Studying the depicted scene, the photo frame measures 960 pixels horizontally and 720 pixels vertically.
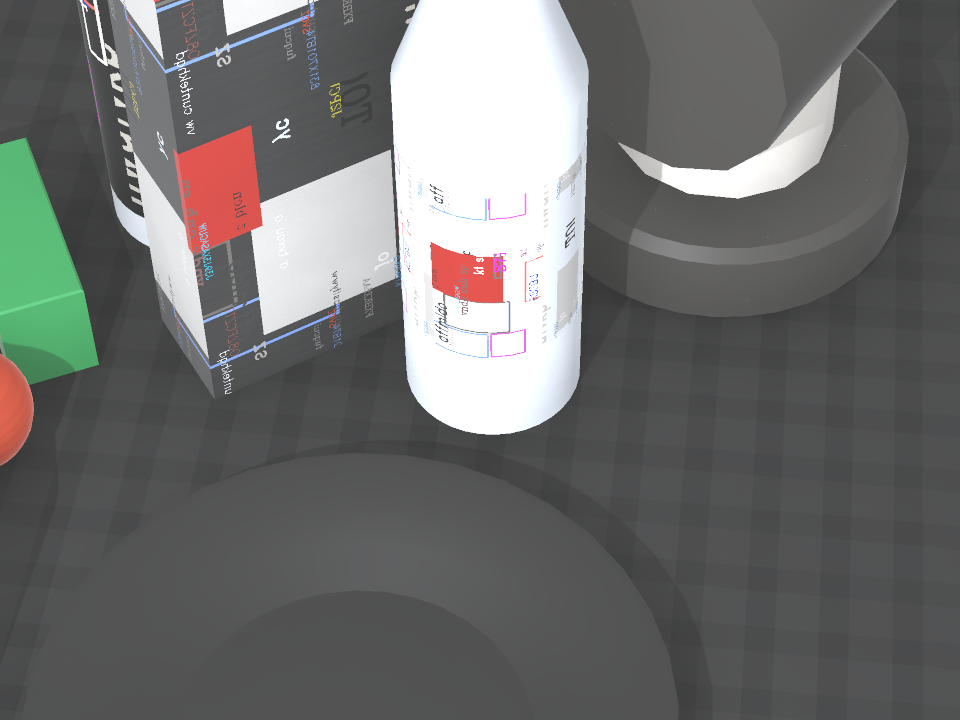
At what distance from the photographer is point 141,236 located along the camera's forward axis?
34.64 inches

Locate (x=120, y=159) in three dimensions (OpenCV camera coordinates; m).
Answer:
(-0.126, -0.070, 0.854)

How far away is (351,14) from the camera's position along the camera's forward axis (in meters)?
0.741

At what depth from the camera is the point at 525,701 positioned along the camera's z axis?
2.464ft

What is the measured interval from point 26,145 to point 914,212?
320 millimetres

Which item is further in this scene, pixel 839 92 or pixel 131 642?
pixel 839 92

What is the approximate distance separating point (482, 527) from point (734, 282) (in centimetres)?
13.1

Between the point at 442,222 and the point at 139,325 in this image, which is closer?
the point at 442,222

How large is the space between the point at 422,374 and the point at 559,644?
0.112 metres

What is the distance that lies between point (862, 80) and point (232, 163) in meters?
0.252

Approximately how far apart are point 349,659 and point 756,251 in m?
0.200

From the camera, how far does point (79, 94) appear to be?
3.062 ft

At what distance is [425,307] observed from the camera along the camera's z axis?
2.585ft

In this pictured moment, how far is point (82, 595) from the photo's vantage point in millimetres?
758

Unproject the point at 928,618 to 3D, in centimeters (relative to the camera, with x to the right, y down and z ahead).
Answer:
(14.2, 8.2, 77.4)

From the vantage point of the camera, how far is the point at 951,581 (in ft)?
2.568

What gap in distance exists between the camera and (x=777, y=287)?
2.763ft

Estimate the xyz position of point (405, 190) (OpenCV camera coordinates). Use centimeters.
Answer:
(-2.3, -5.3, 75.6)

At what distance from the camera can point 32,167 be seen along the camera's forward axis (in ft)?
2.797

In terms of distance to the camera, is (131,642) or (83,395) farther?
(83,395)

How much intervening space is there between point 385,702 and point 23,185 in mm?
231
